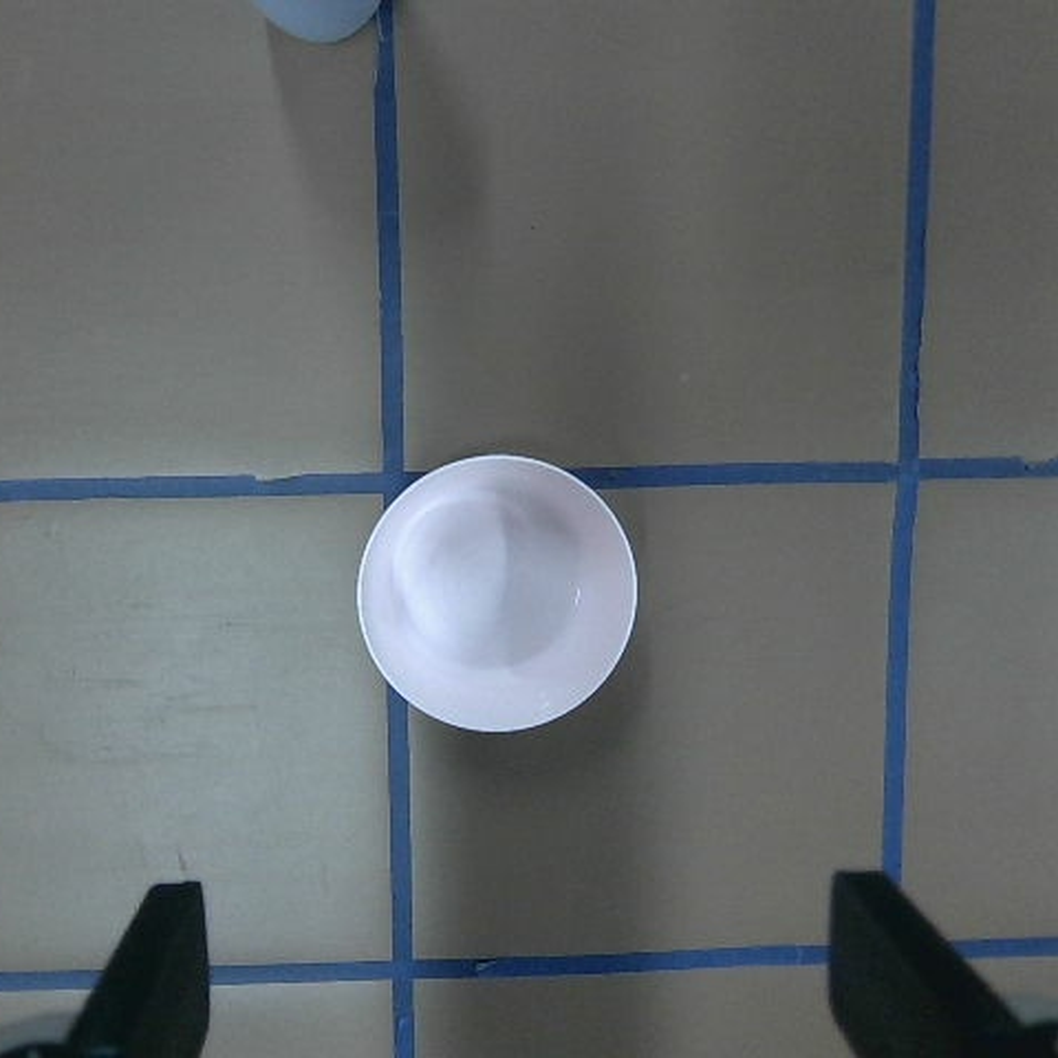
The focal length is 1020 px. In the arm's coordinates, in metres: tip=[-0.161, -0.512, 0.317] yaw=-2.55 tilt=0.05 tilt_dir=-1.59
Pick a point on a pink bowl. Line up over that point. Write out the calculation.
Pink bowl: at (497, 591)
Where the gripper would land: (443, 609)
Error right in the image ≈ 0.026 m
Error up in the image ≈ 0.008 m
Image right, in the arm's axes = (cos(yaw), sin(yaw)) = (cos(-2.55), sin(-2.55)) = (-0.830, -0.558)
Image up, in the arm's axes = (-sin(yaw), cos(yaw)) = (0.558, -0.830)
Move = error right · image right + error up · image up = 0.026 · (-0.830, -0.558) + 0.008 · (0.558, -0.830) = (-0.017, -0.021) m
Target = tip + move = (-0.161, -0.512) + (-0.017, -0.021) = (-0.178, -0.533) m
Distance to move = √((-0.017)² + (-0.021)²) = 0.027 m
Already lined up (within 0.02 m)? 0.027 ≥ 0.02, so no
